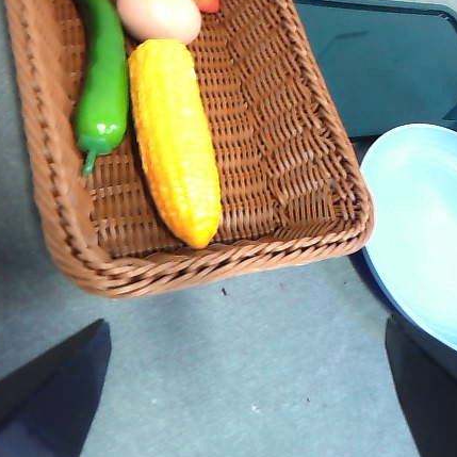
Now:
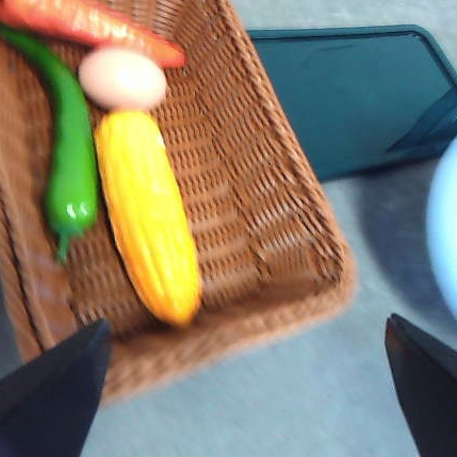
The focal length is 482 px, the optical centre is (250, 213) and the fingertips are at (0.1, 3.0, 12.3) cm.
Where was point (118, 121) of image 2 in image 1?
[154, 45]
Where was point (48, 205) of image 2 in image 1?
[79, 121]
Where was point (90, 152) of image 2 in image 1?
[123, 75]
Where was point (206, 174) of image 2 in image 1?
[232, 116]
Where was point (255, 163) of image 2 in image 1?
[282, 109]
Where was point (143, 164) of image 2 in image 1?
[175, 87]
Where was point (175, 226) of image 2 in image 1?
[202, 149]
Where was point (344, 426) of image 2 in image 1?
[347, 368]
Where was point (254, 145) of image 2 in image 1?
[282, 91]
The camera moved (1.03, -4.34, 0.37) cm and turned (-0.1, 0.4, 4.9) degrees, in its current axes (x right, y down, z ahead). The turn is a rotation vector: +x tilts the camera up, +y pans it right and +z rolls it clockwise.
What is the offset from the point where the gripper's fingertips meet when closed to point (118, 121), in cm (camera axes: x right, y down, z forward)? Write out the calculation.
In image 1: (154, 45)
Lens distortion: small
With the camera's turn undone = (154, 45) rotated by (0.1, -0.4, -4.9) degrees = (136, 53)
Parallax in y = 53 - 121 = -68 px
Pixels from centre = 53 - 213 = -160 px
Depth = (focal length * move down - pixels from centre * move ahead) / parallax = (482 * (-4.34) - (-160) * 0.37) / (-68) = (-2091.88 - (-59.2)) / (-68) = -2032.68 / (-68) = 29.9 cm
Right of the camera = (x - centre x) * depth / focal length = (118 - 250) * 29.9 / 482 = -8.2 cm
Down from the camera = (y - centre y) * depth / focal length = (121 - 213) * 29.9 / 482 = -5.7 cm
From the fingertips = (right, down, depth) - fingertips = (-8.2, -5.7, 29.9) - (0.1, 3.0, 12.3) = (-8.3, -8.7, 17.6) cm
If I closed now, would that point be between the fingertips? no
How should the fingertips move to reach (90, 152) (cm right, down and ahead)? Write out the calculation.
In image 1: (123, 75)
Lens distortion: small
With the camera's turn undone = (123, 75) rotated by (0.1, -0.4, -4.9) degrees = (108, 85)
Parallax in y = 85 - 152 = -67 px
Pixels from centre = 85 - 213 = -128 px
Depth = (focal length * move down - pixels from centre * move ahead) / parallax = (482 * (-4.34) - (-128) * 0.37) / (-67) = (-2091.88 - (-47.36)) / (-67) = -2044.52 / (-67) = 30.5 cm
Right of the camera = (x - centre x) * depth / focal length = (90 - 250) * 30.5 / 482 = -10.1 cm
Down from the camera = (y - centre y) * depth / focal length = (152 - 213) * 30.5 / 482 = -3.9 cm
From the fingertips = (right, down, depth) - fingertips = (-10.1, -3.9, 30.5) - (0.1, 3.0, 12.3) = (-10.2, -6.9, 18.2) cm
If I closed now, would that point be between the fingertips? no
